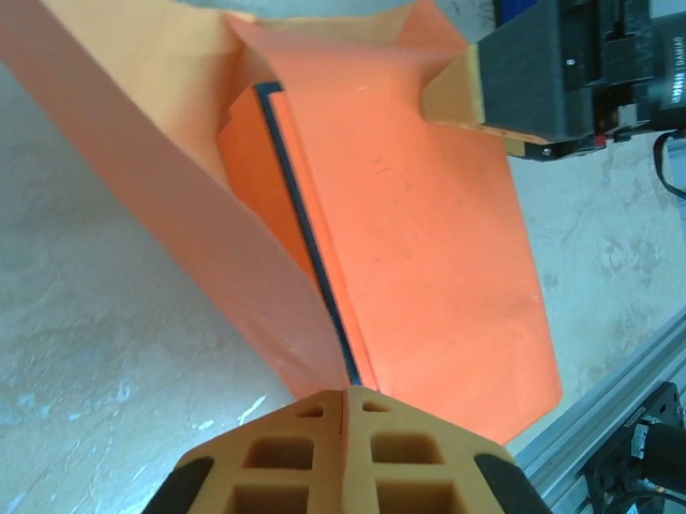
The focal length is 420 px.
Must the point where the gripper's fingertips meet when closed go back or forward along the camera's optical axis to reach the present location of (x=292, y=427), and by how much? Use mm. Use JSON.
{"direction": "back", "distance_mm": 21}

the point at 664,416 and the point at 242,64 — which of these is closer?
the point at 242,64

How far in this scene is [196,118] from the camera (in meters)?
0.212

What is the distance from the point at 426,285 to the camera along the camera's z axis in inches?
8.24

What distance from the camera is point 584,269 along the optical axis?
42.1 centimetres

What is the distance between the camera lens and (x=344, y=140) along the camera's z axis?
7.46 inches

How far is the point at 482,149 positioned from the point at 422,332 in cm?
11.3

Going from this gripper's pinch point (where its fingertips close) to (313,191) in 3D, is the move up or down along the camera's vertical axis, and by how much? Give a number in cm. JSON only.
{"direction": "up", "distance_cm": 6.1}

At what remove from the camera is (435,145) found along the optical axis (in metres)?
0.220

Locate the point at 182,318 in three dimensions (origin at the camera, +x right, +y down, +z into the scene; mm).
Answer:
(-80, 33, 215)

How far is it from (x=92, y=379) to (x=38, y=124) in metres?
0.119

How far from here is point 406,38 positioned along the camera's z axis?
27.6 cm

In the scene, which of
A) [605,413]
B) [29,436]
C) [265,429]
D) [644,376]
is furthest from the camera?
[644,376]

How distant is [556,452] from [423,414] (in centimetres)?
38.4

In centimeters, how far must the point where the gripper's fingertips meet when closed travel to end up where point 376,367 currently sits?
9.9

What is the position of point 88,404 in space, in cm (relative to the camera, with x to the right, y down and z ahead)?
(-11.5, 6.9, 19.1)

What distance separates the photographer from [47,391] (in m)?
0.183

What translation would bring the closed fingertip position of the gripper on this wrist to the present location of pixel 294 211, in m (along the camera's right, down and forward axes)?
(-0.020, -0.052, 0.084)

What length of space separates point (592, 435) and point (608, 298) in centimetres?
14.2

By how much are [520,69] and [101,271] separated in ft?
0.697

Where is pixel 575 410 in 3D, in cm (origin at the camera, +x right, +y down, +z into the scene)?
(22.7, 15.0, 39.8)

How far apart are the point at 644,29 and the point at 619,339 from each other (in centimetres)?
37.5

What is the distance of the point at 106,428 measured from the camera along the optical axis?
194 millimetres

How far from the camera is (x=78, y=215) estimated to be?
7.61 inches

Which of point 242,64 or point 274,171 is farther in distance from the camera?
point 242,64

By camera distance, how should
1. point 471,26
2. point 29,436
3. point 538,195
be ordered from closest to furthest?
point 29,436
point 471,26
point 538,195

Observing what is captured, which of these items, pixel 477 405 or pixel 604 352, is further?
pixel 604 352
